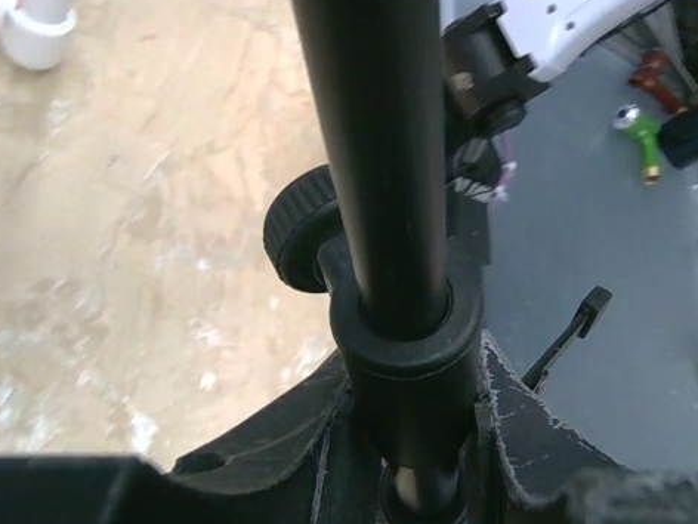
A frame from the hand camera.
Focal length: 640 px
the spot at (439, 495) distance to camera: 11 centimetres
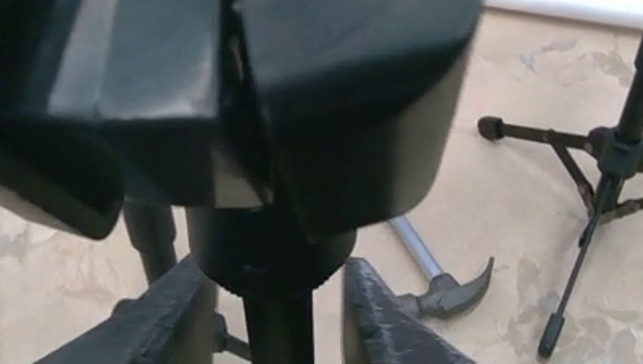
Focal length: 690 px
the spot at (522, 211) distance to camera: 45 centimetres
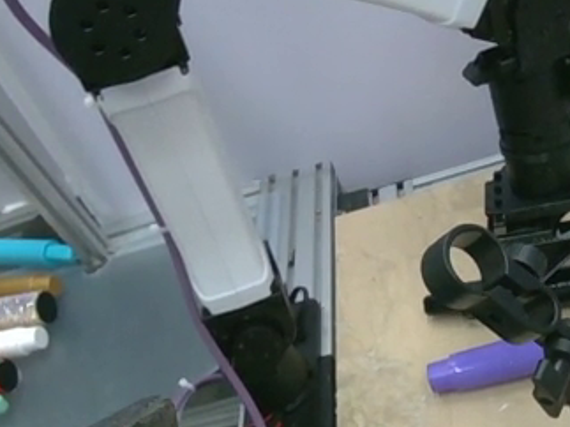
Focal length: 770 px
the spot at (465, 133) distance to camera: 85 centimetres
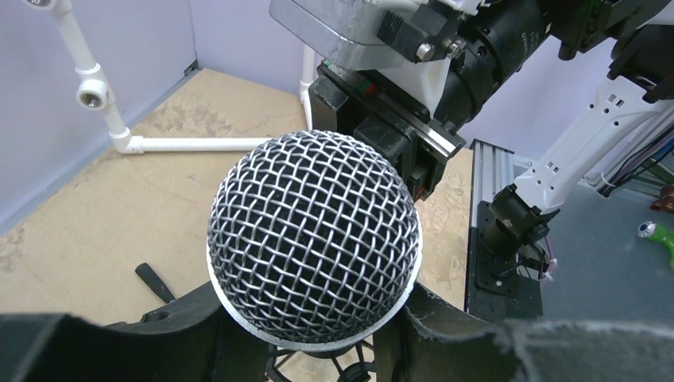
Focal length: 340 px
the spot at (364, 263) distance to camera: 7 centimetres
